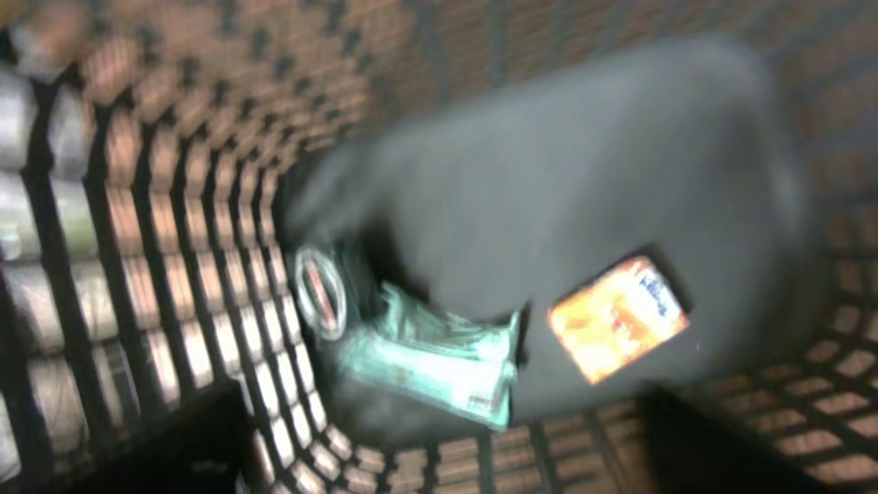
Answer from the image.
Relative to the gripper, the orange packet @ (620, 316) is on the right.
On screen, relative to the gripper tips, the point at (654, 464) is lower.
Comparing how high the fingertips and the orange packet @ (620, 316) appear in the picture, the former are lower.
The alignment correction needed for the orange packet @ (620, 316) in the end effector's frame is 11.6 centimetres right and 9.5 centimetres down.
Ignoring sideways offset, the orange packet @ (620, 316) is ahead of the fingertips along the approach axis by 17.0 centimetres.
